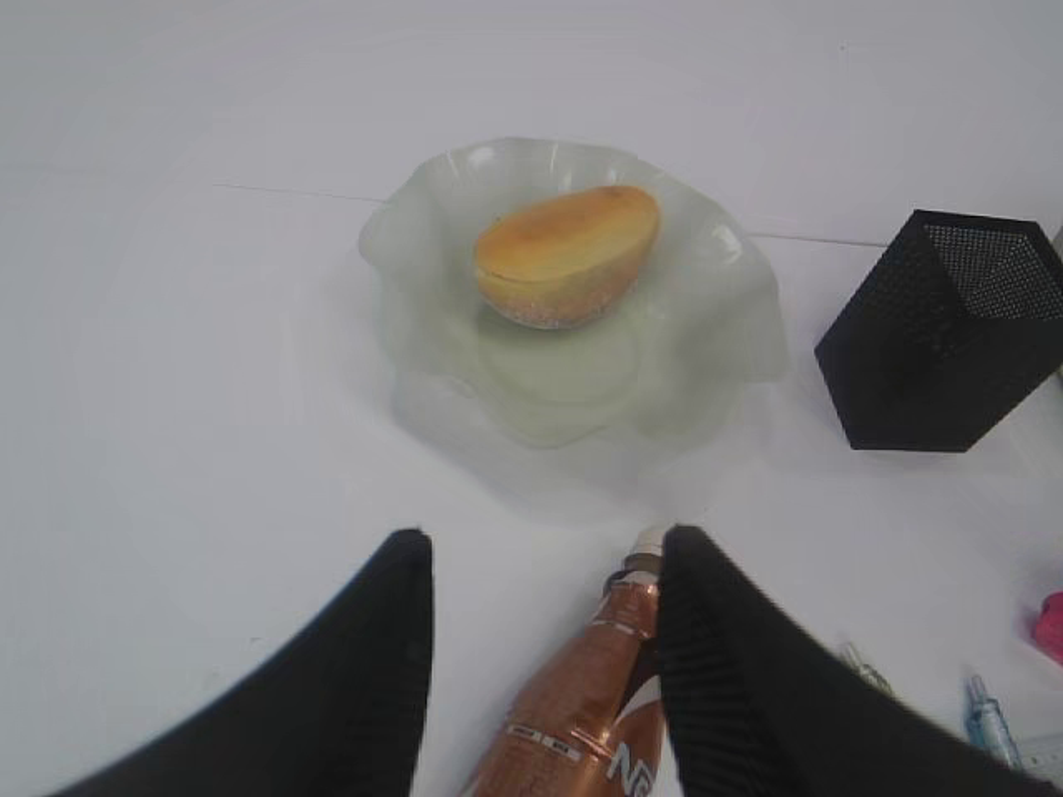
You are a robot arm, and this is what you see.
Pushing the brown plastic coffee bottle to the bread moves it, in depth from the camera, farther
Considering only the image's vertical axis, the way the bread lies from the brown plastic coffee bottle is up.
